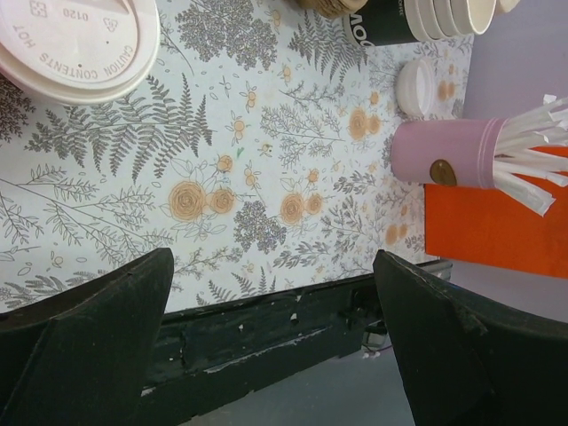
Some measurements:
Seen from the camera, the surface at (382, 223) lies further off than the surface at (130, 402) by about nineteen inches.
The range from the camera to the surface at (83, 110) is eleven inches.
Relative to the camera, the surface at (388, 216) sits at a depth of twenty-four inches.
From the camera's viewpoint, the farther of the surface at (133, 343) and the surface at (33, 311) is the surface at (133, 343).
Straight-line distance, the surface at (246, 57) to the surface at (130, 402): thirteen inches.
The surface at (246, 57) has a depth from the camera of fourteen inches.
